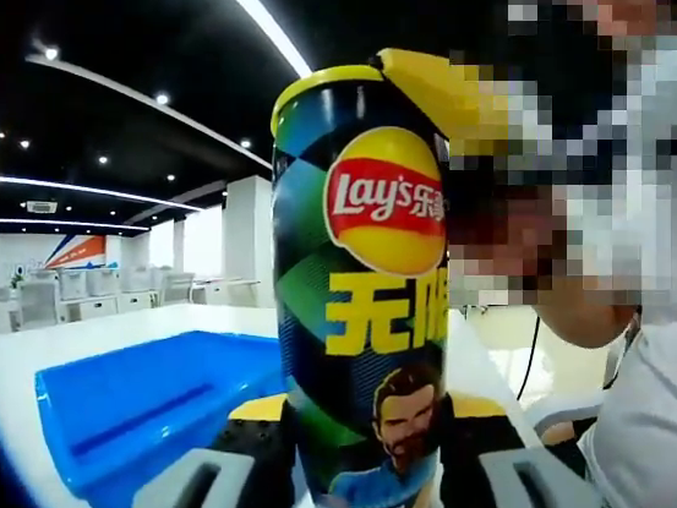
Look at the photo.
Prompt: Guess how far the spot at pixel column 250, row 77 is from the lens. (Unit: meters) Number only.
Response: 2.154

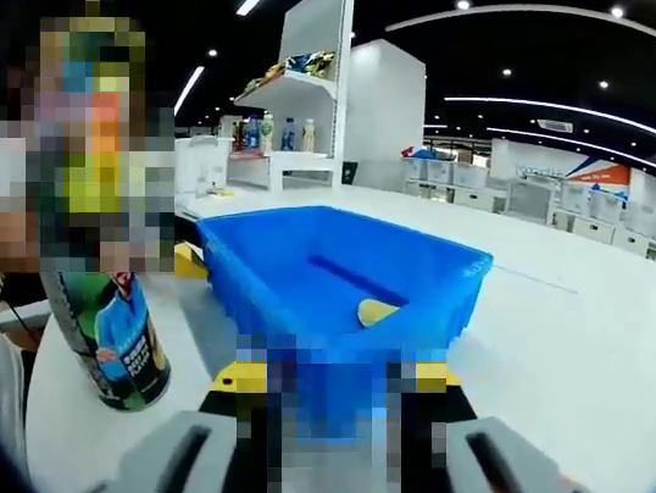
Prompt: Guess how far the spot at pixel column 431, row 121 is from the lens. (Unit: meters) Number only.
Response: 4.939

